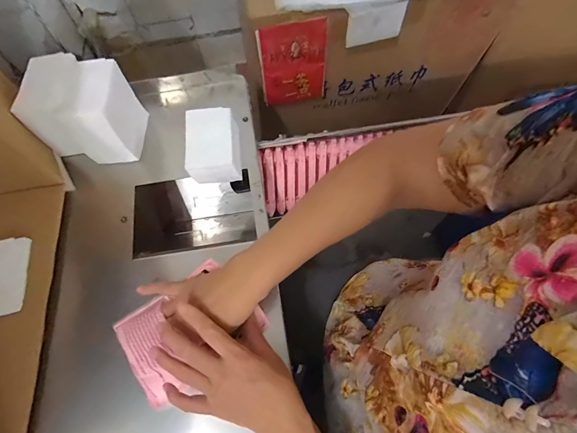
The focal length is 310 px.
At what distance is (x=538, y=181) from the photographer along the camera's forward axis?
21.7cm

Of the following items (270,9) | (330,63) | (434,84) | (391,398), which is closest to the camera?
(391,398)

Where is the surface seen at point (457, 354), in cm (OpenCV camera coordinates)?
(11.4, 9.4, 21.7)

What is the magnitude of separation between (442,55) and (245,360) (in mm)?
689

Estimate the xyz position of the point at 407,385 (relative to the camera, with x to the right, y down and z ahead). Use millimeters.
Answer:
(95, 136, 254)

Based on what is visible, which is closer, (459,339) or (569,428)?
(569,428)

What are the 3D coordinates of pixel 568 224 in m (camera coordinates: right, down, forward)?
(0.162, 0.005, 0.191)

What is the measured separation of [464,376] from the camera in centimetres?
20.3

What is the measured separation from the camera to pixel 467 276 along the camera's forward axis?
0.764 ft

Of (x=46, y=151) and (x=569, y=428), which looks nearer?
(x=569, y=428)

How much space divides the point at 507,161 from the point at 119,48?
3.321 ft

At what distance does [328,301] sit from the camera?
56.1cm

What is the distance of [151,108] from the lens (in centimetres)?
53.2

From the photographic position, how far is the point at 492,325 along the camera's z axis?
204 mm

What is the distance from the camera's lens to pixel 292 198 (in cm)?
55.4

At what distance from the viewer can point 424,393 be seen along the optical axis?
0.223m

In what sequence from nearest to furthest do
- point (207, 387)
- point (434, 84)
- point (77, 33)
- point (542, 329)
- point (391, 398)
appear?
point (542, 329), point (391, 398), point (207, 387), point (434, 84), point (77, 33)

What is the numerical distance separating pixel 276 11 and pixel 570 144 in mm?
471

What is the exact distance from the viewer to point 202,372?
314 millimetres

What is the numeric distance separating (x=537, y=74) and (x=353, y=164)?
1232mm

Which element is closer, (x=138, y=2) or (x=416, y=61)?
(x=416, y=61)

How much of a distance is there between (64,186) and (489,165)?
21.24 inches

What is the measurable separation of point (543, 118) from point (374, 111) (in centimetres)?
60.7
